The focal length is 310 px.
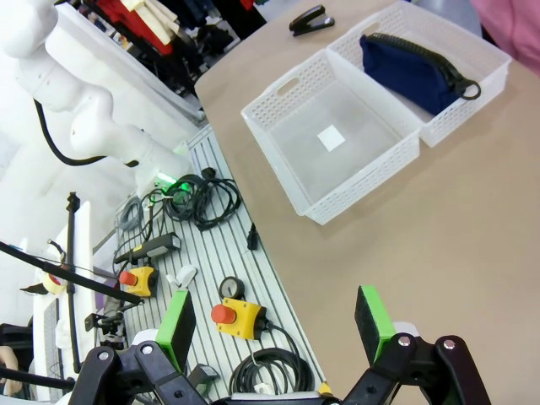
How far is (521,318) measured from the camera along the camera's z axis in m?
0.27

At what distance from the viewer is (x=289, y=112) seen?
0.62m

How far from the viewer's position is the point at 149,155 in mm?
861

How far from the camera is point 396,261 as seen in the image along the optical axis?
0.40 m

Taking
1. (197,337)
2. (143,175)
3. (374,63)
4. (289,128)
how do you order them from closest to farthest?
(374,63) → (289,128) → (197,337) → (143,175)

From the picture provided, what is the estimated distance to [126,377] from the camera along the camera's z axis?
86 mm

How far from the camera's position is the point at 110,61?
1553mm

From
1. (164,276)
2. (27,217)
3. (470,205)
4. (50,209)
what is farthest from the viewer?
(50,209)

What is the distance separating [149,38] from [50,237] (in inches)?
59.69

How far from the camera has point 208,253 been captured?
77.4 cm

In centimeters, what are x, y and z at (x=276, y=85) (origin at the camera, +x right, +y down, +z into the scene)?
(1.2, -24.1, 57.3)

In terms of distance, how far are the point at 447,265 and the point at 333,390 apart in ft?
0.75

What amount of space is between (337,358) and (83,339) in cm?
79.1

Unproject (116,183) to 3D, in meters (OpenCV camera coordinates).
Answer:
(-1.106, -0.179, 2.026)

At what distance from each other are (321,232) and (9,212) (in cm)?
200.6

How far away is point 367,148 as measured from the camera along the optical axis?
494 millimetres

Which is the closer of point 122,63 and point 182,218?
point 182,218

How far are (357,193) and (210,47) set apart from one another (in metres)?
3.33

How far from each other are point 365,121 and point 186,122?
78.18 inches

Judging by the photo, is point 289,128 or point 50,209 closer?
point 289,128

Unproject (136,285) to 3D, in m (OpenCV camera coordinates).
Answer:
(-0.374, 0.216, 0.786)

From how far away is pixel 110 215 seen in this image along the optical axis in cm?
212.0

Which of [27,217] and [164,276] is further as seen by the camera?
[27,217]
